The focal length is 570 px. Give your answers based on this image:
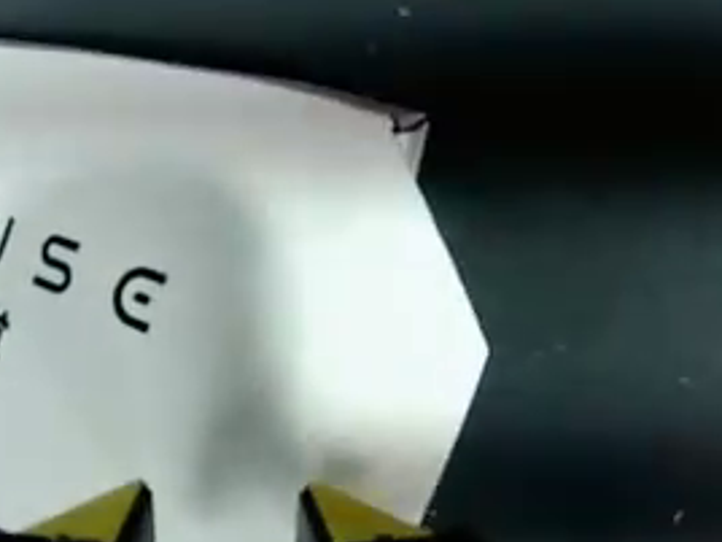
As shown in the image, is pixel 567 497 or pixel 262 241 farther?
pixel 567 497

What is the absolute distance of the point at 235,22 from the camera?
0.167 metres

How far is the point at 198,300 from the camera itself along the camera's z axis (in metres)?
0.132

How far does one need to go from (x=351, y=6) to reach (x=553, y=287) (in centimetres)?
10.6

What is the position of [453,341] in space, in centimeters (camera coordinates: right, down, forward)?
(2.2, 1.6, 12.9)

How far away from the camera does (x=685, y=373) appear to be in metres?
0.172

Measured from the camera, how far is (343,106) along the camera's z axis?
0.136 m

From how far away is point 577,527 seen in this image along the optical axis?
204mm

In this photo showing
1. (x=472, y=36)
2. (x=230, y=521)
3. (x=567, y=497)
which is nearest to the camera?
(x=230, y=521)

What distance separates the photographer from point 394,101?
0.544 feet

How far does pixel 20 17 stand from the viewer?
183 millimetres

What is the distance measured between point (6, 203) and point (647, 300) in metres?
0.203

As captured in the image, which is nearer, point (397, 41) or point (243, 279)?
point (243, 279)

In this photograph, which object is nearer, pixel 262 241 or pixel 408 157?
pixel 262 241

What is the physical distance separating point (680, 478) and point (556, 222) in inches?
4.55

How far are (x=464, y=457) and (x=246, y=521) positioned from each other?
105 millimetres

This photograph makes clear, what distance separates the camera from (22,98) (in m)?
0.150

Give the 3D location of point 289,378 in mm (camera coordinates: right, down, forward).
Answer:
(-16, 25, 128)

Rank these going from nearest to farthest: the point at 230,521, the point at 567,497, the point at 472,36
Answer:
the point at 230,521 < the point at 472,36 < the point at 567,497

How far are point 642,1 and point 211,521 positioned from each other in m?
0.183

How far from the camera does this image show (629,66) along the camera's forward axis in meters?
0.145

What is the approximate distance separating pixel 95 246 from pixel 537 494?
18.2cm

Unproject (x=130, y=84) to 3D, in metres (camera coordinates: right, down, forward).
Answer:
(-0.064, -0.054, 0.145)
